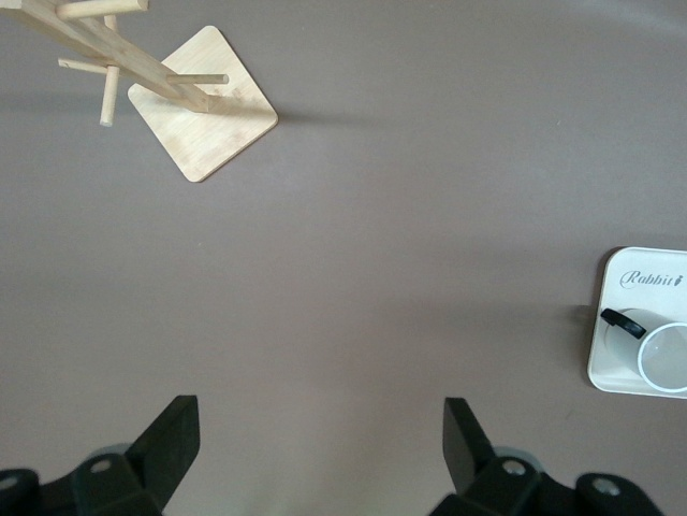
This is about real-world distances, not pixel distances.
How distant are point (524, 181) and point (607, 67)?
185mm

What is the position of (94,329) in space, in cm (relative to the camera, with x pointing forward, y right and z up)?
(65.1, -39.7, -10.5)

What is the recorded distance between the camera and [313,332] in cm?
63.7

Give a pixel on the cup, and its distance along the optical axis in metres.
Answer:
(666, 358), 0.603 metres

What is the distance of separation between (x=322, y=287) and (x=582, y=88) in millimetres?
460

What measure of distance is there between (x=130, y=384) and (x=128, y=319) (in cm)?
10.7

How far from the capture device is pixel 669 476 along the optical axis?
649mm

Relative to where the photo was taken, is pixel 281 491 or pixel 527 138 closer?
pixel 527 138

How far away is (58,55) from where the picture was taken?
1.948 feet

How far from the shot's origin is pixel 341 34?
0.57 m

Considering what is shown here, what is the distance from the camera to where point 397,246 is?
0.61 m

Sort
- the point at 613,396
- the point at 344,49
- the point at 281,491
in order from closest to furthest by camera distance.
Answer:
1. the point at 344,49
2. the point at 613,396
3. the point at 281,491

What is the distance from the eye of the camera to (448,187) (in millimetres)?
598

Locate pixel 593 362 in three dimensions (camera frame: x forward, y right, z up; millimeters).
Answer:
(620, 370, -151)

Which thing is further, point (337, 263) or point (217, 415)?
point (217, 415)

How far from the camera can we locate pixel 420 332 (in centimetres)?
63.0

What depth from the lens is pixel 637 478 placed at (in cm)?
65.2
